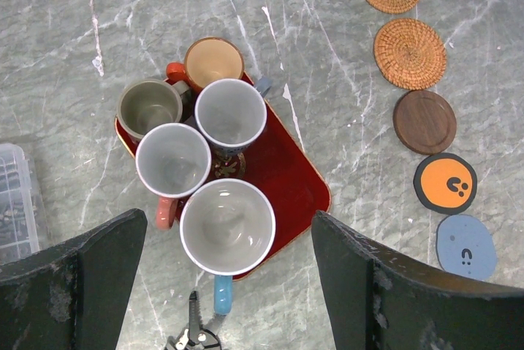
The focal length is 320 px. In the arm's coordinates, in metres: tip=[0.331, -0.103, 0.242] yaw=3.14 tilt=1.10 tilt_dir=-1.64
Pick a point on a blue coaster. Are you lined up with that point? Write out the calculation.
Blue coaster: pixel (465, 245)
Where the gripper would land if lowered straight down: (209, 230)
Offset right in the picture ≈ 0.331 m
Offset up in the picture ≈ -0.014 m
Picture right, in the arm's axes = (cos(yaw), sin(yaw)) = (cos(3.14), sin(3.14)) = (-1.000, 0.002)
Picture up, in the arm's axes = (-sin(yaw), cos(yaw)) = (-0.002, -1.000)
Move = offset right · picture right + offset up · picture up = 0.331 · (-1.000, 0.002) + (-0.014) · (-0.002, -1.000) = (-0.331, 0.015) m
Target = tip + move = (0.331, -0.103) + (-0.331, 0.015) = (0.000, -0.088) m
Distance to move = √((-0.331)² + 0.015²) = 0.331 m
Lined up (within 0.02 m)? 0.331 ≥ 0.02, so no
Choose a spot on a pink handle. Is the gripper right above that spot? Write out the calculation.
Pink handle: pixel (168, 204)
Where the gripper would land if lowered straight down: (209, 230)
Offset right in the picture ≈ -0.041 m
Offset up in the picture ≈ 0.022 m
Picture right, in the arm's axes = (cos(yaw), sin(yaw)) = (cos(3.14), sin(3.14)) = (-1.000, 0.002)
Picture up, in the arm's axes = (-sin(yaw), cos(yaw)) = (-0.002, -1.000)
Move = offset right · picture right + offset up · picture up = -0.041 · (-1.000, 0.002) + 0.022 · (-0.002, -1.000) = (0.041, -0.022) m
Target = tip + move = (0.331, -0.103) + (0.041, -0.022) = (0.372, -0.125) m
Distance to move = √(0.041² + (-0.022)²) = 0.047 m
Lined up (within 0.02 m)? 0.047 ≥ 0.02, so no
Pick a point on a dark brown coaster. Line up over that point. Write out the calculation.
Dark brown coaster: pixel (424, 117)
Where the gripper would land if lowered straight down: (209, 230)
Offset right in the picture ≈ 0.284 m
Offset up in the picture ≈ 0.154 m
Picture right, in the arm's axes = (cos(yaw), sin(yaw)) = (cos(3.14), sin(3.14)) = (-1.000, 0.002)
Picture up, in the arm's axes = (-sin(yaw), cos(yaw)) = (-0.002, -1.000)
Move = offset right · picture right + offset up · picture up = 0.284 · (-1.000, 0.002) + 0.154 · (-0.002, -1.000) = (-0.284, -0.153) m
Target = tip + move = (0.331, -0.103) + (-0.284, -0.153) = (0.047, -0.256) m
Distance to move = √((-0.284)² + (-0.153)²) = 0.323 m
Already lined up (within 0.02 m)? 0.323 ≥ 0.02, so no
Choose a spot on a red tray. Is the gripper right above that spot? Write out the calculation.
Red tray: pixel (280, 171)
Where the gripper would land if lowered straight down: (209, 230)
Offset right in the picture ≈ 0.086 m
Offset up in the picture ≈ 0.074 m
Picture right, in the arm's axes = (cos(yaw), sin(yaw)) = (cos(3.14), sin(3.14)) = (-1.000, 0.002)
Picture up, in the arm's axes = (-sin(yaw), cos(yaw)) = (-0.002, -1.000)
Move = offset right · picture right + offset up · picture up = 0.086 · (-1.000, 0.002) + 0.074 · (-0.002, -1.000) = (-0.086, -0.074) m
Target = tip + move = (0.331, -0.103) + (-0.086, -0.074) = (0.245, -0.177) m
Distance to move = √((-0.086)² + (-0.074)²) = 0.113 m
Lined up (within 0.02 m)? 0.113 ≥ 0.02, so no
